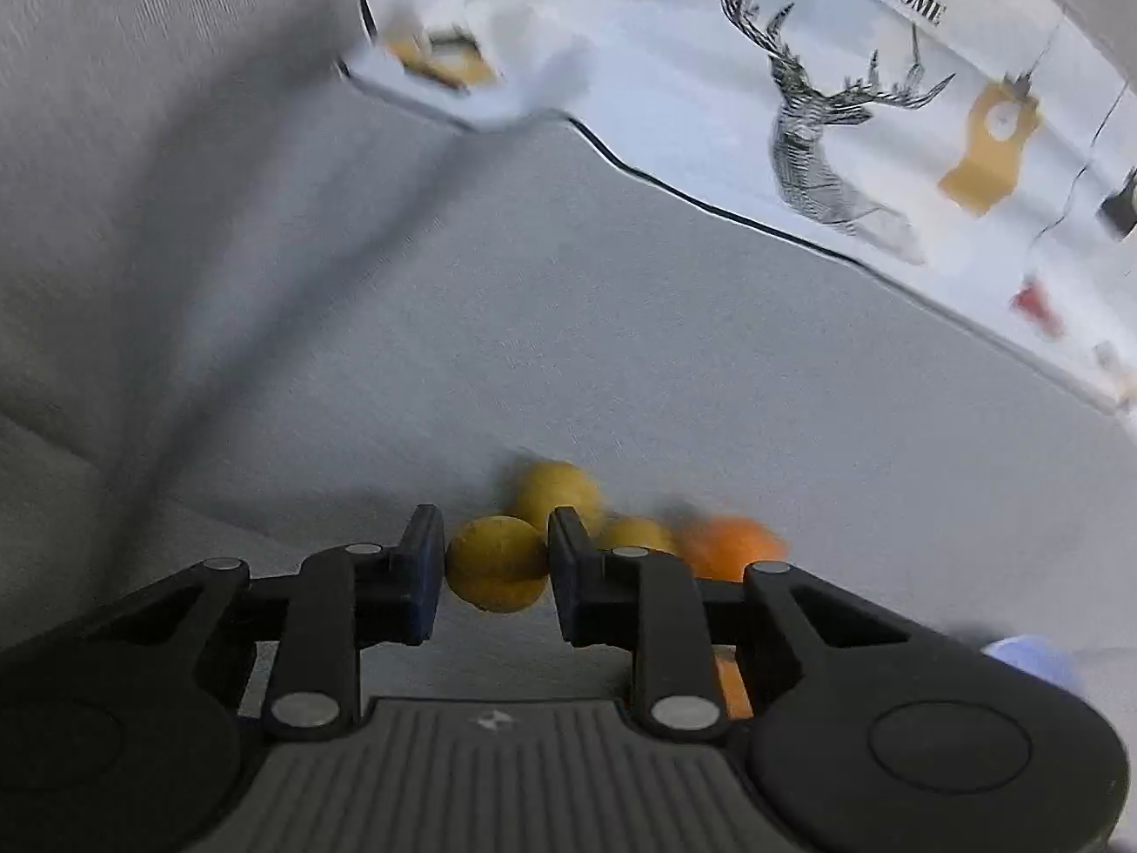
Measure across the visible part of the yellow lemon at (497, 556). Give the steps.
True span: about 2.2 cm
Opposite edges: (497, 515), (497, 613)
Span in the image = 613 - 515 = 98 px
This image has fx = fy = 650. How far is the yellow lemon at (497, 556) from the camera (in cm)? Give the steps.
Distance = focal length * true span / span in the image = 650 * 2.2 / 98 = 14.6 cm
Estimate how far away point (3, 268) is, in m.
0.081
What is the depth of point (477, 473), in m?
0.212
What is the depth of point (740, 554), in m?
0.190
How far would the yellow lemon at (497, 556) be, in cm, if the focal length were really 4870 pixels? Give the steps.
Distance = focal length * true span / span in the image = 4870 * 2.2 / 98 = 109.3 cm
